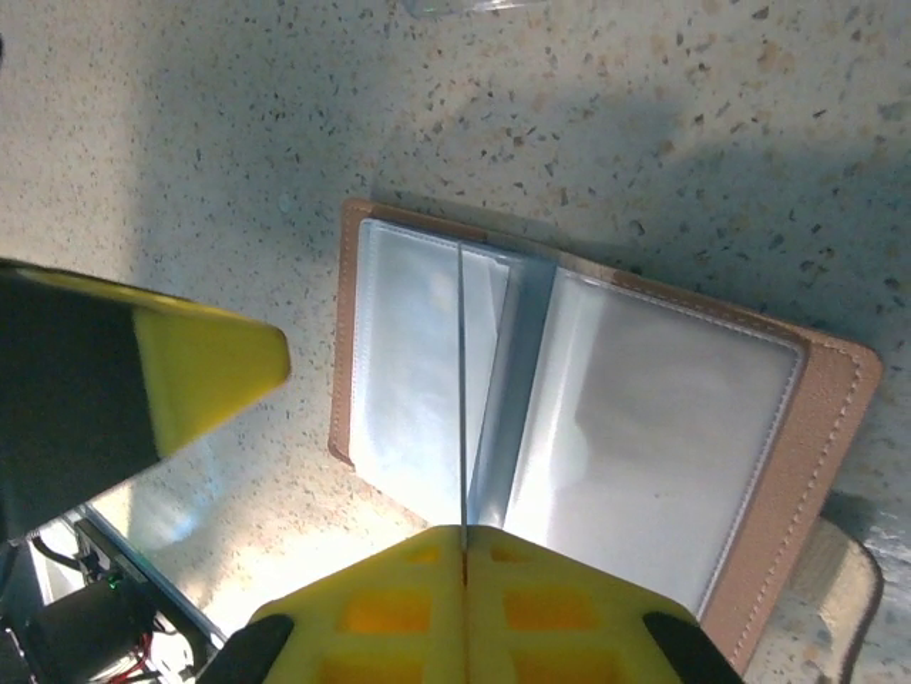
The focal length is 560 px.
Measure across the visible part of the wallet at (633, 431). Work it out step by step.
Physical size ≈ 15.7 cm
Endpoints: (337, 294), (815, 515)
Size in the image = √((815 - 337)² + (515 - 294)²) = 527 px
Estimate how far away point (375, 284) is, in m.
0.18
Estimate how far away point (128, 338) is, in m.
0.12
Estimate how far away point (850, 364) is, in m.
0.11
